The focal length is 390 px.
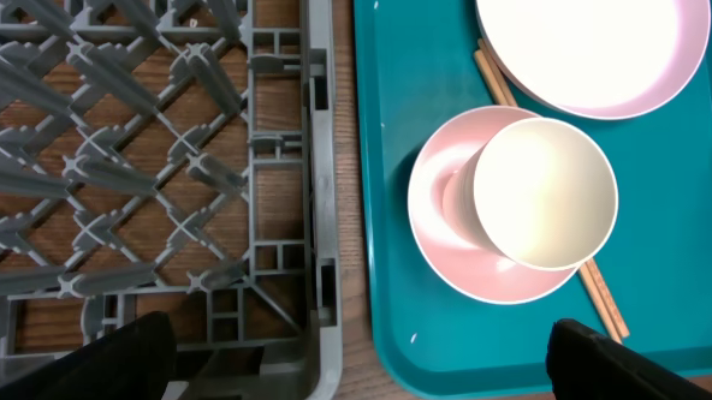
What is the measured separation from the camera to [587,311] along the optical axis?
28.2 cm

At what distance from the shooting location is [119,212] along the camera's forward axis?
0.240 metres

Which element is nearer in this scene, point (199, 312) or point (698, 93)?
point (199, 312)

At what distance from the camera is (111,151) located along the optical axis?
0.796 ft

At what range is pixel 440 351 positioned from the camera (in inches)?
10.63

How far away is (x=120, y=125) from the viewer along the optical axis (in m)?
0.245

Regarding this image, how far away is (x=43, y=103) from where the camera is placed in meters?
0.227

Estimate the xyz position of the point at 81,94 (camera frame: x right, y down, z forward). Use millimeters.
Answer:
(-173, -67, 246)

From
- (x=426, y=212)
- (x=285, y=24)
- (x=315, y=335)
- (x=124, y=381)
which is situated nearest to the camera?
(x=124, y=381)

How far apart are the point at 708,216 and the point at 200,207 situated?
0.382 meters

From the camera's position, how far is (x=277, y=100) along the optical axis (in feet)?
0.897

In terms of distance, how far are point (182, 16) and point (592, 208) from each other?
287mm

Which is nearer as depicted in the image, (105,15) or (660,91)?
(105,15)

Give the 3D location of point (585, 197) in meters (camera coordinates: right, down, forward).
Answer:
(0.121, -0.001, 0.202)

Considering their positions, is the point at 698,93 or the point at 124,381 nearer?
the point at 124,381

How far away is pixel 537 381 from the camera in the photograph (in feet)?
0.861

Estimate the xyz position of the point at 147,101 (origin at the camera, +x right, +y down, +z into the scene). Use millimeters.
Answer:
(-127, -60, 239)

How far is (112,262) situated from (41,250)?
45 millimetres

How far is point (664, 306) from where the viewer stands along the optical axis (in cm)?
28.8

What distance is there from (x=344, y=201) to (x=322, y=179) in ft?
0.334

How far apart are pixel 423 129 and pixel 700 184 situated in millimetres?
226

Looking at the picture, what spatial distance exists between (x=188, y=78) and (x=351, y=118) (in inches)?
4.40

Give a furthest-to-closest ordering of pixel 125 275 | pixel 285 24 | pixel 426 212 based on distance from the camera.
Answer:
pixel 285 24 → pixel 426 212 → pixel 125 275
